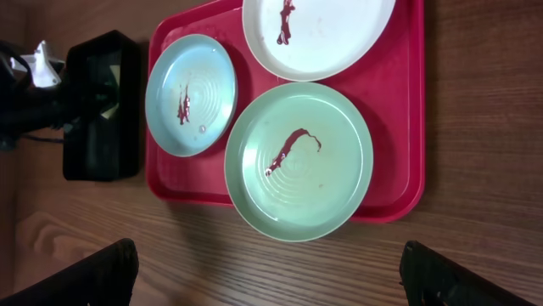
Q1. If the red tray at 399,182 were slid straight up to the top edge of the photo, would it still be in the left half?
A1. No

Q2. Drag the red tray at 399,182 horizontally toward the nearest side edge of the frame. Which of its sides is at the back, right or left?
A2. Left

